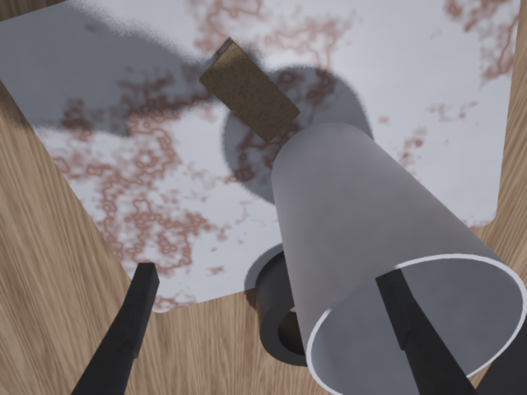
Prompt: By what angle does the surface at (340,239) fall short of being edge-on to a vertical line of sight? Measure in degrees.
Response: 1

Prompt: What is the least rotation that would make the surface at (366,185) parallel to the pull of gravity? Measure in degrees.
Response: 2

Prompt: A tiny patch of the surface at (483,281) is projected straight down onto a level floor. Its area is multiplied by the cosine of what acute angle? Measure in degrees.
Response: 89

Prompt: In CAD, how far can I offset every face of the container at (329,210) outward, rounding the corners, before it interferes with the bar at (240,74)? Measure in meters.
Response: 0.012

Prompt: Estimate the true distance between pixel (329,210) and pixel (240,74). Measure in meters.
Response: 0.109

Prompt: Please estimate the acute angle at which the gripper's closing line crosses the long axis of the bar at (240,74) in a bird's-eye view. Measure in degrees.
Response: 47

